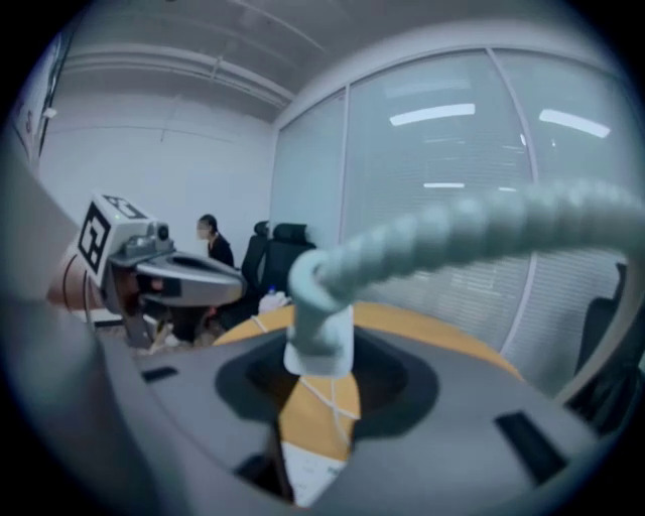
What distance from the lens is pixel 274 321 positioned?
1.825 ft

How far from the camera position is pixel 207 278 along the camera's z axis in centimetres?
11.4

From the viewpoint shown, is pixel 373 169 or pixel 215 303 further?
pixel 373 169

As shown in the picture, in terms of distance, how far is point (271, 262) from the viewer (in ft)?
4.19

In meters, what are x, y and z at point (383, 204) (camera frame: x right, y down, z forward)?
(0.331, -0.287, 0.821)

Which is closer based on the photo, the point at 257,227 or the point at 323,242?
the point at 323,242

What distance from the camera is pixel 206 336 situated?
1.18m

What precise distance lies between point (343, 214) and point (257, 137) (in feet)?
5.87

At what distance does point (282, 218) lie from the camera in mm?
1570

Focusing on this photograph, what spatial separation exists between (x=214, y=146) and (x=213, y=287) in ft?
7.08

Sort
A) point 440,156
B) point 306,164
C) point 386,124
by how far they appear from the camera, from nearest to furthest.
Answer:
point 440,156, point 386,124, point 306,164

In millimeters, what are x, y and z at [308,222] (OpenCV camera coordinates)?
(-146, -273, 1279)

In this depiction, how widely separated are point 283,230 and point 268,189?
34.59 inches

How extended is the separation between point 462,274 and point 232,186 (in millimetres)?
2221

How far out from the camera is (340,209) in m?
1.03

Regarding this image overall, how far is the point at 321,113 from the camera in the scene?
1.10 m

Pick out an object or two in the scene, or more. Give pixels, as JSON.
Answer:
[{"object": "charger", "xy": [320, 345]}]

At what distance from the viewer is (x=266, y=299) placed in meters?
1.09
